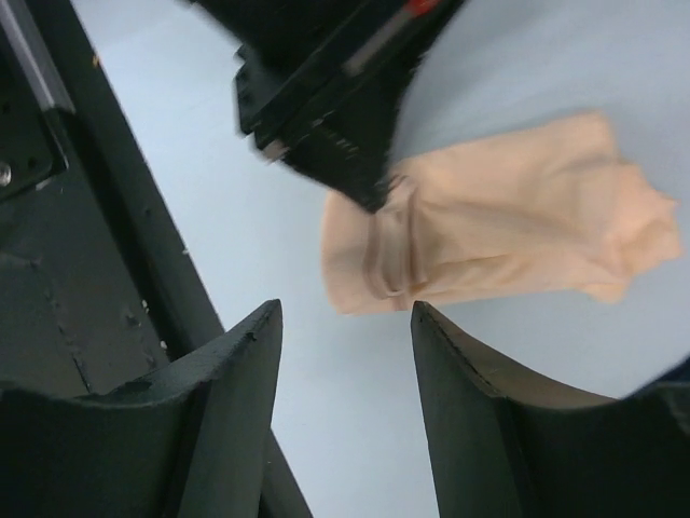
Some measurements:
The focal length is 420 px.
Prompt: Who's closer to the camera, the point at 155,79 or the point at 47,409?
(a) the point at 155,79 (b) the point at 47,409
Response: b

Prompt: In three-dimensional space, how far apart are the point at 47,409 and the point at 262,447?
(a) 1.8 inches (b) 3.5 inches
Response: b

Prompt: What's farther from the viewpoint: the point at 262,447 or the point at 147,48?
(a) the point at 147,48 (b) the point at 262,447
Response: a

Prompt: How far does the point at 660,32 lie from the point of view of this shot?
(a) 39.8 inches (b) 19.4 inches (c) 9.4 inches (d) 81.7 inches
Response: c

Prompt: From the camera, how far is the point at 26,163?
(a) 10.8 inches (b) 5.7 inches
Response: a

Prompt: i need the depth for the point at 196,182
(a) 4.2 inches (b) 10.7 inches (c) 2.7 inches (d) 6.8 inches
Response: b

Prompt: Say how far the point at 147,48 is from the point at 155,79.
(a) 0.8 inches (b) 2.9 inches (c) 1.6 inches (d) 5.4 inches
Response: a

